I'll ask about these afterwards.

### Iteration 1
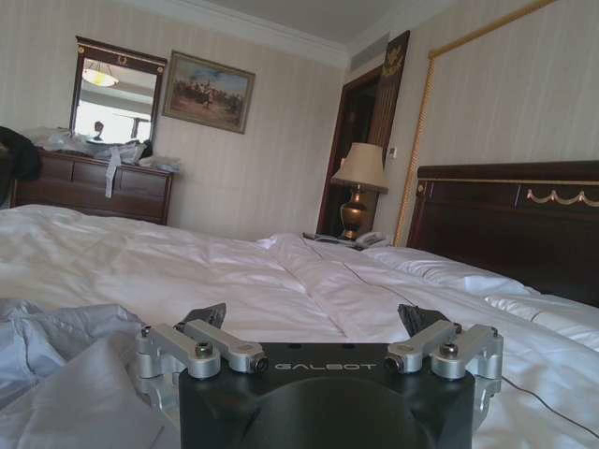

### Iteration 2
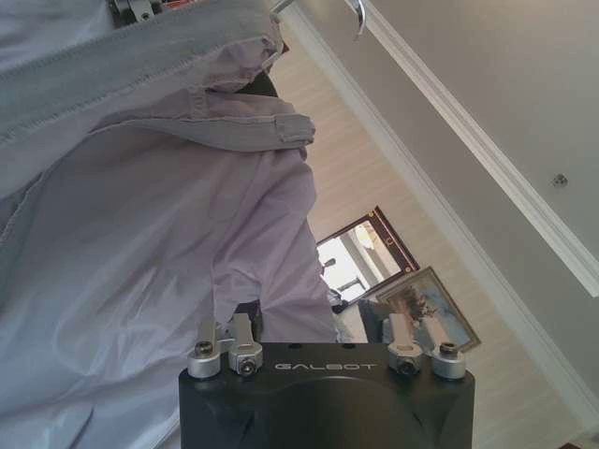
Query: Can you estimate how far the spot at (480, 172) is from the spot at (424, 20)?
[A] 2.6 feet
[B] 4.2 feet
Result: B
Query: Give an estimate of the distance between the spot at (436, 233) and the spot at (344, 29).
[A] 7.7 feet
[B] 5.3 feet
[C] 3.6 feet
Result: A
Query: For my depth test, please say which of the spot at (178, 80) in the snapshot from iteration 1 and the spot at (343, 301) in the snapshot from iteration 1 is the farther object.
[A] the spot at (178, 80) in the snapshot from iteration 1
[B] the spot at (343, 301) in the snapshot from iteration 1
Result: A
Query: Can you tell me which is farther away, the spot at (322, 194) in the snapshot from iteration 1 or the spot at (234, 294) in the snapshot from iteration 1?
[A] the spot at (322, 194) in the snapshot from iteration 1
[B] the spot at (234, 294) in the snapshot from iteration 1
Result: A
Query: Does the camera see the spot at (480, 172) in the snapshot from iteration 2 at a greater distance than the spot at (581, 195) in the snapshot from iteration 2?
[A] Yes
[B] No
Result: A
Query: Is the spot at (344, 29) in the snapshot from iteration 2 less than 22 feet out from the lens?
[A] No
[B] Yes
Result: B
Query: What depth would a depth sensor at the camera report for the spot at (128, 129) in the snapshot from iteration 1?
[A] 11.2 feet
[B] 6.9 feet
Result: A
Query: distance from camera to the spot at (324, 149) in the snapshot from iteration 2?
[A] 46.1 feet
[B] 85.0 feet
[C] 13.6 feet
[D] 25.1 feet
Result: C
